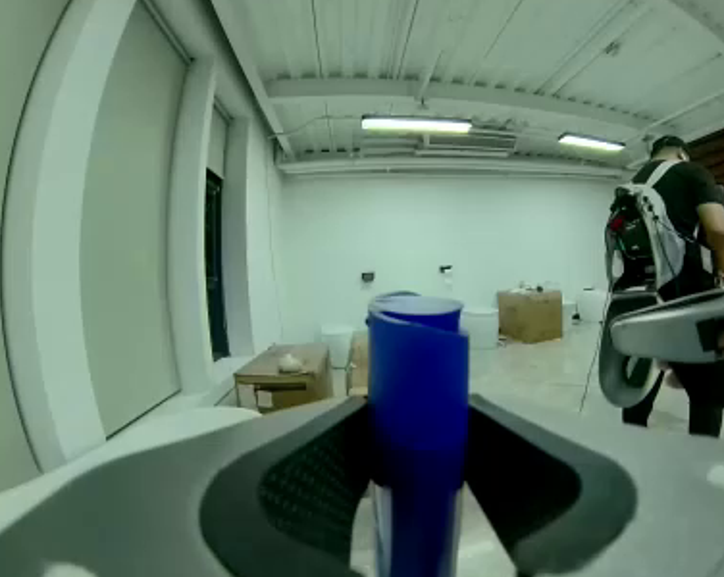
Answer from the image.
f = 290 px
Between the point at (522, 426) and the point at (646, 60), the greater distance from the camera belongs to the point at (646, 60).
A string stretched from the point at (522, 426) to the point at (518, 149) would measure 462 cm.
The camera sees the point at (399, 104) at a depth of 263 cm.
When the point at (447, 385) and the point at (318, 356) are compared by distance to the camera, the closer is the point at (447, 385).
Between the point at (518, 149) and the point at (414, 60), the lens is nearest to the point at (414, 60).
